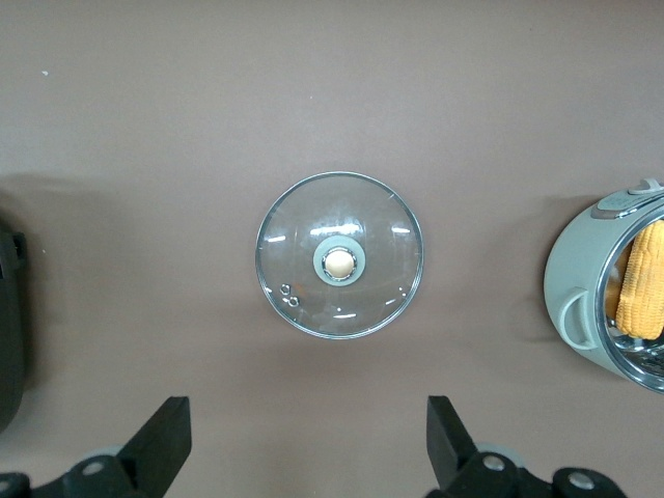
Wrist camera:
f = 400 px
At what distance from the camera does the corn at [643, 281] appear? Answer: around 49.1 cm
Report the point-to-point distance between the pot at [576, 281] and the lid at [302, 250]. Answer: around 35.3 cm
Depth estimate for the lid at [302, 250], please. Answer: around 57.2 cm
